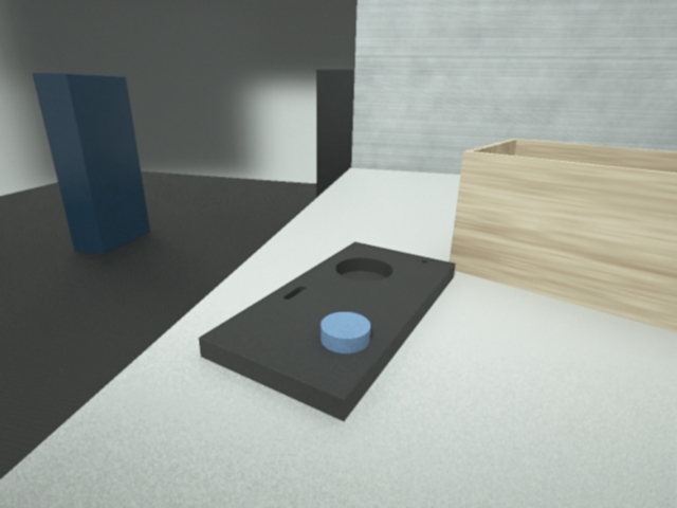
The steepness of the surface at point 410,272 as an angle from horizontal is 0 degrees.
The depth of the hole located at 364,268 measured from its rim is 11 mm.
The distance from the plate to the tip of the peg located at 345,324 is 8 mm.
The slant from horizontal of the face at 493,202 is 90 degrees.
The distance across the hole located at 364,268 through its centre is 40 mm.
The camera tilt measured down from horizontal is 22 degrees.
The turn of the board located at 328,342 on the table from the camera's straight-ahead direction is 30 degrees.
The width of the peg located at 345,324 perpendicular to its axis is 24 mm.
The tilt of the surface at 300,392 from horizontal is 90 degrees.
